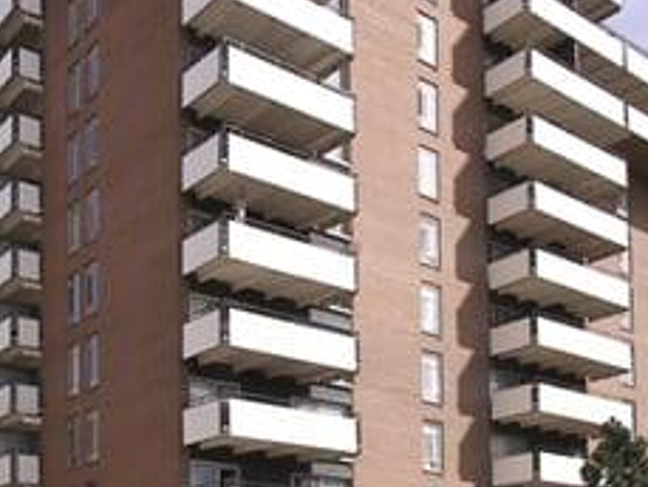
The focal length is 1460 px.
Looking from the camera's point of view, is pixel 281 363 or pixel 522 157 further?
pixel 522 157

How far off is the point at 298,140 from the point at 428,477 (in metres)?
13.4

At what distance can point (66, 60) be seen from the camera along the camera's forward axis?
2322 inches

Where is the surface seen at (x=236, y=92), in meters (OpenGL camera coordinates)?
(-2.83, 4.92, -47.59)

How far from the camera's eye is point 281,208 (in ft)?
166

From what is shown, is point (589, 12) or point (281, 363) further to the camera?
point (589, 12)

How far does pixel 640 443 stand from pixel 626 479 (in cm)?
229

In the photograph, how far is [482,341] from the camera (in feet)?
190

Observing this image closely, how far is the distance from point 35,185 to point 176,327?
15.4 meters

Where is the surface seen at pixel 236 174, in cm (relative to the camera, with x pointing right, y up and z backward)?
(-276, 220, -4647)

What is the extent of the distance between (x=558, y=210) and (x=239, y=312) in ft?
60.6

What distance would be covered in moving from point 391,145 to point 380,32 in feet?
14.2

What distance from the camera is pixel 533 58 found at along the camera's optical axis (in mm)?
58984

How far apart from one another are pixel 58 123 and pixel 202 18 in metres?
12.2

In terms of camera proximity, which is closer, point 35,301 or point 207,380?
point 207,380

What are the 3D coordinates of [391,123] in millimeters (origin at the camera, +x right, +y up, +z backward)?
(2581, 4561, -55095)

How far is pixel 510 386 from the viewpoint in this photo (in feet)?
195

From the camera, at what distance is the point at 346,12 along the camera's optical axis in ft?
177

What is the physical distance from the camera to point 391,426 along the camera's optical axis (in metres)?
52.7

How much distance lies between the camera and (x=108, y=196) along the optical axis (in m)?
54.0

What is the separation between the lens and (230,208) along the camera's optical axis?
49.9 meters
